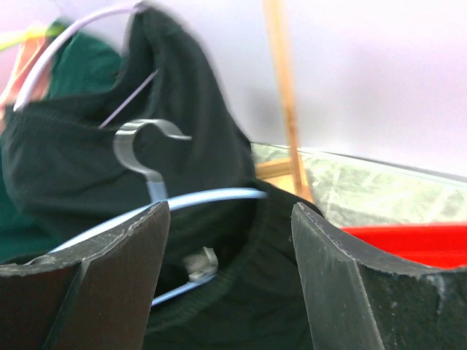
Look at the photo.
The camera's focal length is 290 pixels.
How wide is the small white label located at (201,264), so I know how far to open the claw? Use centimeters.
3.7 cm.

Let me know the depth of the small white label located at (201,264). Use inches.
13.0 in.

